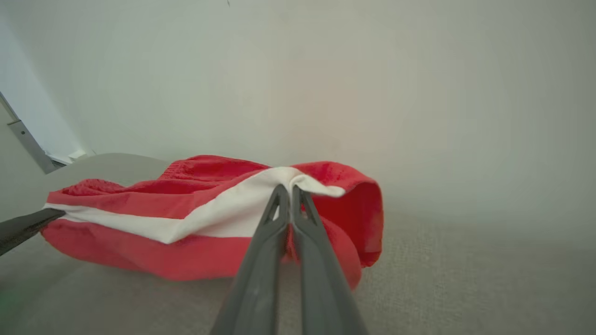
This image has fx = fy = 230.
Is it more than 40 centimetres from the camera to point (398, 231)? Yes or no?
Answer:
No
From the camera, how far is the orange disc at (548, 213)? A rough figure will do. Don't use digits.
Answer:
Not visible
Between point (346, 149) and point (412, 114), which is nearer the lens?
Answer:
Point (412, 114)
Where in the image can you see the worktop?
Answer:
(442, 279)
